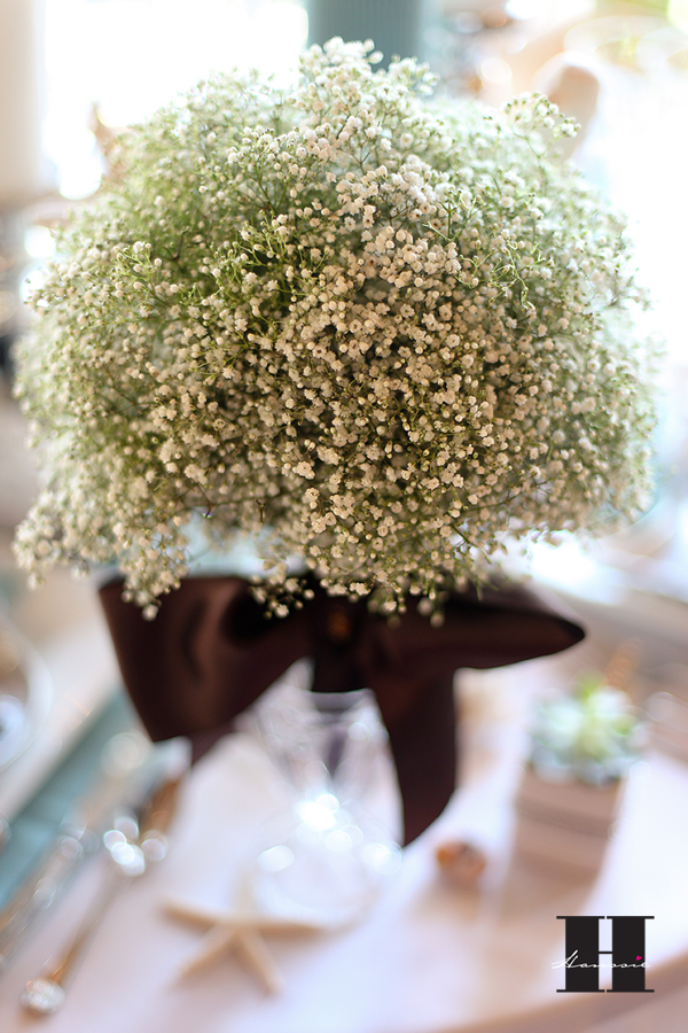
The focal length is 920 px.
(1) How far off is the glass vase located at [325, 806] from pixel [411, 21]?
Solution: The distance is about 466mm.
(2) what depth is the ribbon bow at
Solution: The ribbon bow sits about 426mm away.
(3) Where along the depth axis is the glass vase located at [325, 806], counting from the camera?
Solution: Somewhere near 493mm.
(4) Judging from the image, how far is the silverware located at [109, 891] from the starfish located at [236, 938]?
Solution: 68mm or so.
(5) What depth would a depth sensor at the camera report for pixel [93, 690]?
Solution: 547mm or so.
(6) What's the depth to the starfish located at [236, 938]?
Solution: Somewhere near 425mm.
